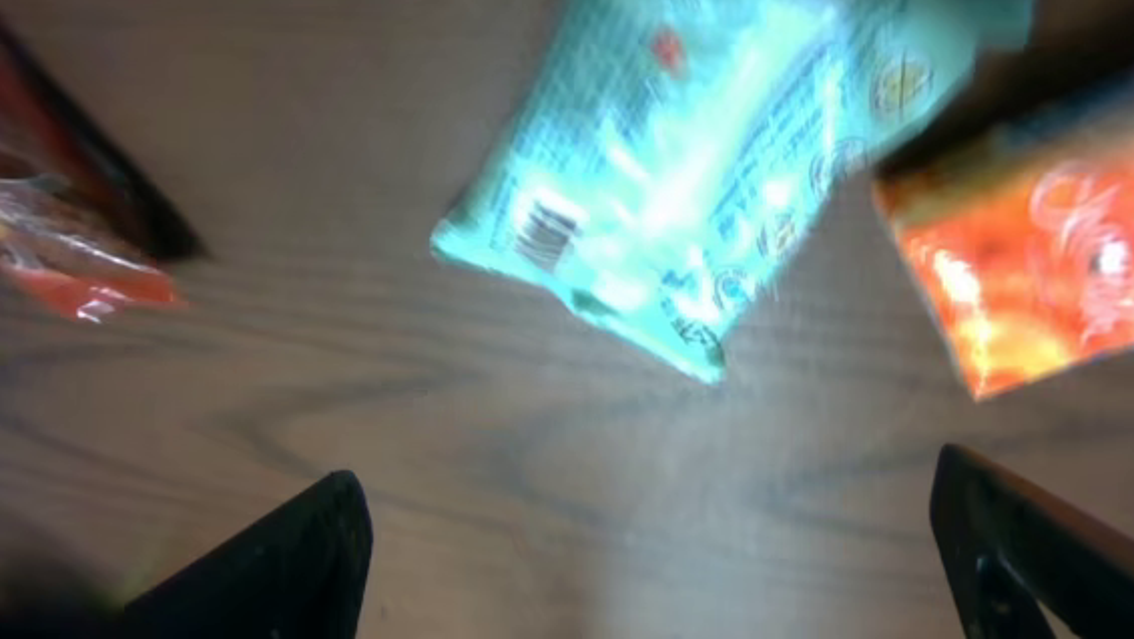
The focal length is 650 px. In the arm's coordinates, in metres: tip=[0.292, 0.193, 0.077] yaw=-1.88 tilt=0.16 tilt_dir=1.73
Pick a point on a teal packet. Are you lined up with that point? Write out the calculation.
Teal packet: pixel (769, 39)
Spot straight below the gripper: (675, 290)
Error right in the image ≈ 0.015 m
Error up in the image ≈ 0.058 m
Image right, in the arm's axes = (cos(yaw), sin(yaw)) = (cos(-1.88), sin(-1.88)) = (-0.304, -0.953)
Image up, in the arm's axes = (-sin(yaw), cos(yaw)) = (0.953, -0.304)
Move = error right × image right + error up × image up = 0.015 × (-0.304, -0.953) + 0.058 × (0.953, -0.304) = (0.051, -0.032) m
New position = tip + move = (0.292, 0.193) + (0.051, -0.032) = (0.343, 0.161) m
Distance to move = √(0.051² + (-0.032)²) = 0.060 m
Lined up (within 0.02 m)? 0.060 ≥ 0.02, so no
